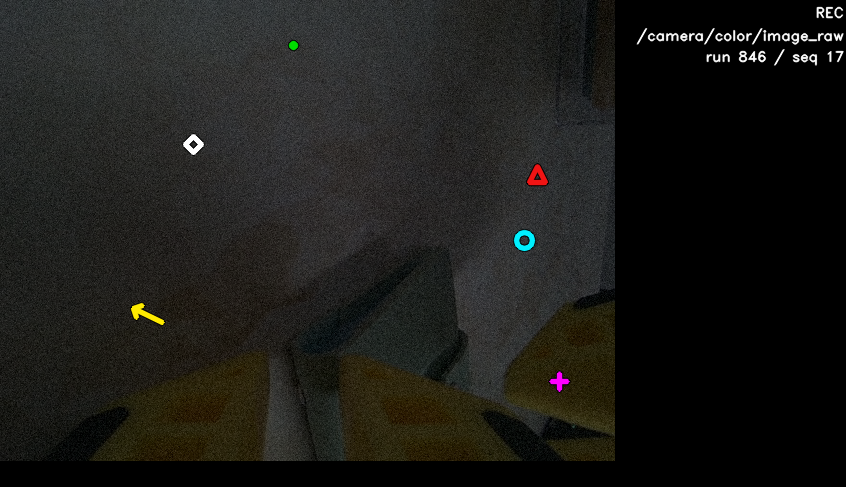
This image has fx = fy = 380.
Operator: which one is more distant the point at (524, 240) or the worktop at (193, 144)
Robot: point at (524, 240)
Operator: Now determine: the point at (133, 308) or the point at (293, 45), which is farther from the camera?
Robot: point at (293, 45)
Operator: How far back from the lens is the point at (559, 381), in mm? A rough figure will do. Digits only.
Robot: 121
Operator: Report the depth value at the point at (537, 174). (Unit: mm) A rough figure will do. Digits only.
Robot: 252
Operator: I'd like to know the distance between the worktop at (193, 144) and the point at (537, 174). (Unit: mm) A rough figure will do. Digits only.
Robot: 253
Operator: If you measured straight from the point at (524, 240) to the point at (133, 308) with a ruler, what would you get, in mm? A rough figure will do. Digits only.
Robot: 252
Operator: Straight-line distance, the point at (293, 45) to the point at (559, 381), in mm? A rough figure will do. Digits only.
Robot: 130
